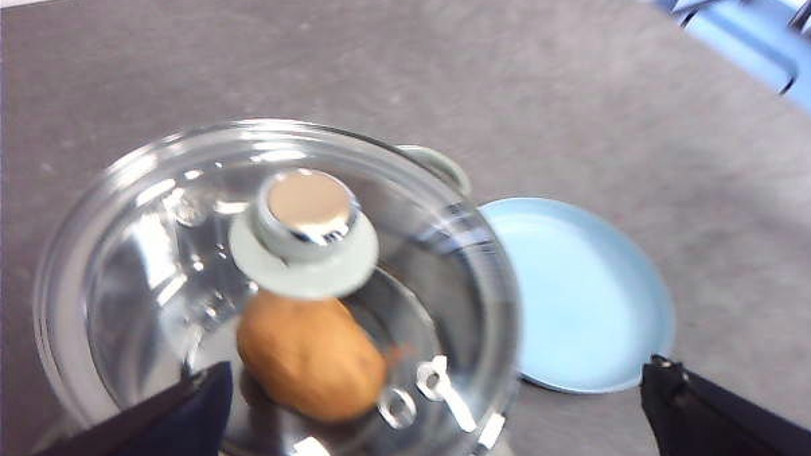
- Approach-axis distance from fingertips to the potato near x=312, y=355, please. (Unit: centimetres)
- Around 18.4 centimetres
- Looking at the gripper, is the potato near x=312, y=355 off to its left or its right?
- Left
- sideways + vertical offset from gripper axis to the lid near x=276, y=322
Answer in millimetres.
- Left: 93 millimetres, down: 85 millimetres
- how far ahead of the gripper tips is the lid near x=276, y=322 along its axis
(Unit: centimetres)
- Around 19.5 centimetres
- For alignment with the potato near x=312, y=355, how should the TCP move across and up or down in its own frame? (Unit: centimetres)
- Left: 7.1 centimetres, down: 10.0 centimetres
